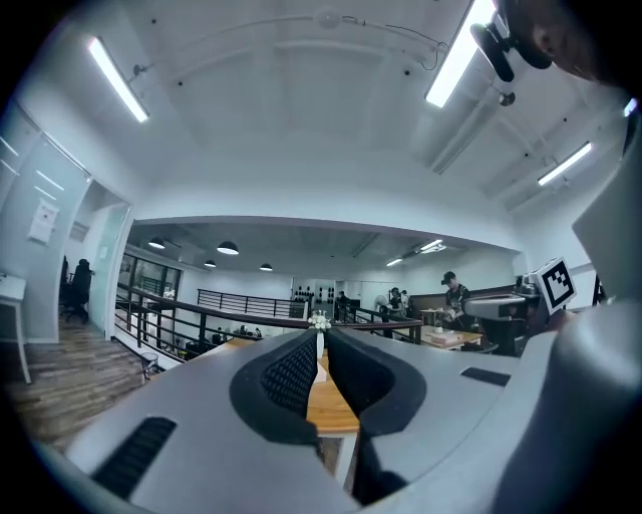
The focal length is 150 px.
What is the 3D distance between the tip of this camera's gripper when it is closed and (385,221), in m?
1.885

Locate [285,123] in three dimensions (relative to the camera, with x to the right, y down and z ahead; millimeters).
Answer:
(-581, -2076, 1906)

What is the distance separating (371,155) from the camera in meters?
2.034

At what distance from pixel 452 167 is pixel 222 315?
4250 millimetres

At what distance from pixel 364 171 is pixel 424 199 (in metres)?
0.981

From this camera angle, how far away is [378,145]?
2101 millimetres

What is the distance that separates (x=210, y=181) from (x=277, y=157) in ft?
3.475

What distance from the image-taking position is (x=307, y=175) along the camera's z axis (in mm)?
1872

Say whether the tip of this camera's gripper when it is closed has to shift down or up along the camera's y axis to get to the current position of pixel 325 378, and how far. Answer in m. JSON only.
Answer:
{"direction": "down", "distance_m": 0.671}

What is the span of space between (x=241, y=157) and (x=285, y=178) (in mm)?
898

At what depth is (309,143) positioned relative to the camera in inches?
79.30

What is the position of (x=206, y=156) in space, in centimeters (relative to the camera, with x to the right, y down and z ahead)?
(-196.8, -169.7, 192.2)

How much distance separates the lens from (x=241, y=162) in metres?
1.895

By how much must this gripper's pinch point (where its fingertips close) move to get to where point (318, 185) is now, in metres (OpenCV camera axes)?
(-0.058, -0.962, 1.730)

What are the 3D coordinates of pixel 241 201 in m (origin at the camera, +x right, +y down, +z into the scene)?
(-1.026, -0.695, 1.730)

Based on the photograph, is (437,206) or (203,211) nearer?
(203,211)

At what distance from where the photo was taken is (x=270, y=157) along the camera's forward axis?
1.928 meters

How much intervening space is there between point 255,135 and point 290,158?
0.925 meters

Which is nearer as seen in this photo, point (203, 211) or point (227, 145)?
point (203, 211)

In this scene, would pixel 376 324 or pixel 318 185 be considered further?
pixel 318 185

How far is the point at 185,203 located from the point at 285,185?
1.534 m

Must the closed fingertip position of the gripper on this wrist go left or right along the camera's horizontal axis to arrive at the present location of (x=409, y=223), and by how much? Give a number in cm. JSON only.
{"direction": "right", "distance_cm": 111.8}

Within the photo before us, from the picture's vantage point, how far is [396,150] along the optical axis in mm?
2115

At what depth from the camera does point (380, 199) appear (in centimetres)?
184.8

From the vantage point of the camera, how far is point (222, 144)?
6.493ft
